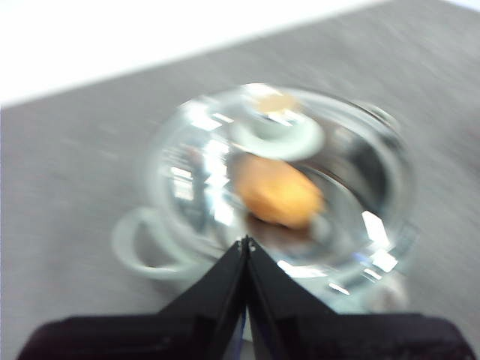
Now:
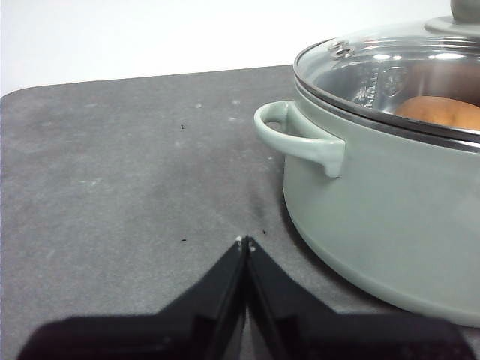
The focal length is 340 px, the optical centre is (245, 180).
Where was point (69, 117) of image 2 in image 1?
out of view
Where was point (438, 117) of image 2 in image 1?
[265, 185]
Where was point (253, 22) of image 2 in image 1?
[110, 33]
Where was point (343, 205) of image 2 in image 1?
hidden
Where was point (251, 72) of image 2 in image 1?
[122, 84]
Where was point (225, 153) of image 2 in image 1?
[111, 204]
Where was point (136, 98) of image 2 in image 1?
[3, 144]
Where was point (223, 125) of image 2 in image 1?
[104, 167]
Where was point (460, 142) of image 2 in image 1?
hidden
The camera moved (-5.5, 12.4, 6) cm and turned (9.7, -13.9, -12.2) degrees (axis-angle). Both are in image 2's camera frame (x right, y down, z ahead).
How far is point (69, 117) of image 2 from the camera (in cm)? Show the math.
In image 1: out of view, so can't triangulate
Estimated depth ≈ 56.3 cm
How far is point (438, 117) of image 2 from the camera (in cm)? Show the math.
In image 1: (265, 185)
Lens distortion: small
Corrected for the turn = (265, 185) rotated by (-9.7, 13.9, 12.2) degrees = (343, 258)
Shift in y = 258 - 117 = 141 px
Pixels from centre = 258 - 180 = 78 px
Depth = (focal length · move down - pixels from centre · move ahead) / shift = (340 · 12.4 - 78 · 6) / 141 = (4216 - 468) / 141 = 3748 / 141 = 26.6 cm
